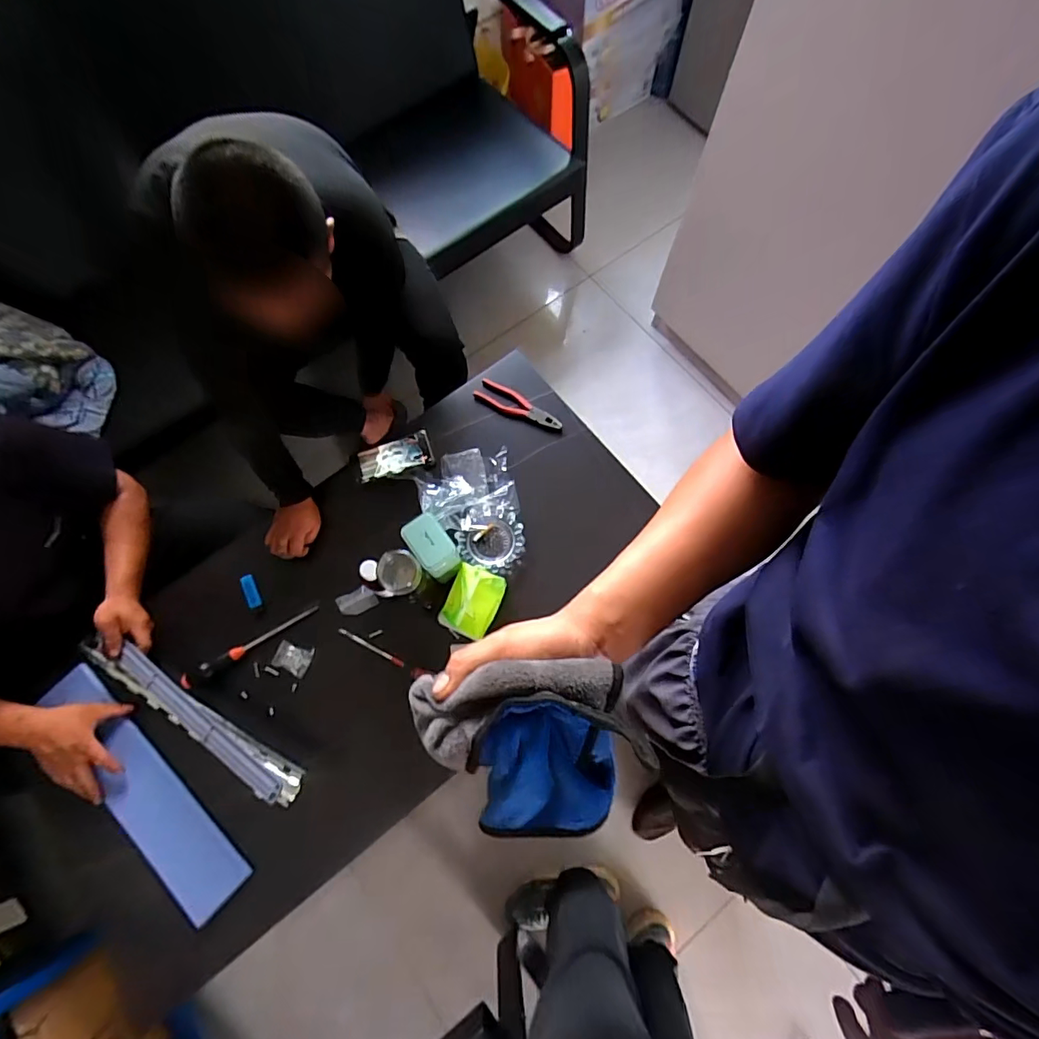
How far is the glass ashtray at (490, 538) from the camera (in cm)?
97.2
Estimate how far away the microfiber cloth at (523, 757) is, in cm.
35.0
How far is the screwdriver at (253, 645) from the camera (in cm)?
91.6
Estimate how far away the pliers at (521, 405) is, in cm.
106.8
